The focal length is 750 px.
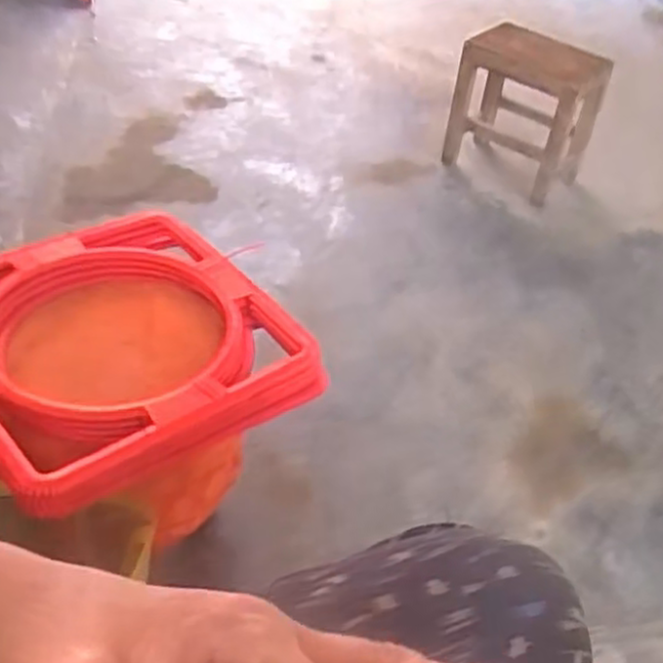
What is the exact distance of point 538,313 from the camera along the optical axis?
133.6cm

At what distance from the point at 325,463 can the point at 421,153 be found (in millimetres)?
888

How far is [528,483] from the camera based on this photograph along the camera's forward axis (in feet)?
3.443

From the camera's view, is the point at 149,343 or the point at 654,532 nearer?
the point at 149,343

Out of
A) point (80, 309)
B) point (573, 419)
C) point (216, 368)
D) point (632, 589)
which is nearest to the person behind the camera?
point (216, 368)

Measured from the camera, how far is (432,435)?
1.103 meters

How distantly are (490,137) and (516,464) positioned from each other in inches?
33.86

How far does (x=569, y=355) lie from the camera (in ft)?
4.142

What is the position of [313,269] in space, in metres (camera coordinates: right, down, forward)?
(-0.030, -0.115, 1.383)

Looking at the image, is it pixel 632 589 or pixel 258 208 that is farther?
pixel 258 208

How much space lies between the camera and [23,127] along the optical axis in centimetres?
168.4

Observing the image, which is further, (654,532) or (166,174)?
(166,174)

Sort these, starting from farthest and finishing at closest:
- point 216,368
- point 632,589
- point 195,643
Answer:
1. point 632,589
2. point 216,368
3. point 195,643

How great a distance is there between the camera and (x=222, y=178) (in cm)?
163.0

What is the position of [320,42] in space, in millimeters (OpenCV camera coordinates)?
(-25, -810, 2133)

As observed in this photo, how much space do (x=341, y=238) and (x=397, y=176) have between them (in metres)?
0.272

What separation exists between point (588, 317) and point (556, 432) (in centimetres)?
29.1

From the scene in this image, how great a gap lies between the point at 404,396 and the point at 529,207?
69.6 centimetres

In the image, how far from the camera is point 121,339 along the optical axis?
0.846m

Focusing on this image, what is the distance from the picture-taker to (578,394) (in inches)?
47.33

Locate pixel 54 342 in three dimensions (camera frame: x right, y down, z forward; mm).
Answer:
(-300, 12, 842)

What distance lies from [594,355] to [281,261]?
23.44 inches

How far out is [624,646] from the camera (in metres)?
0.885
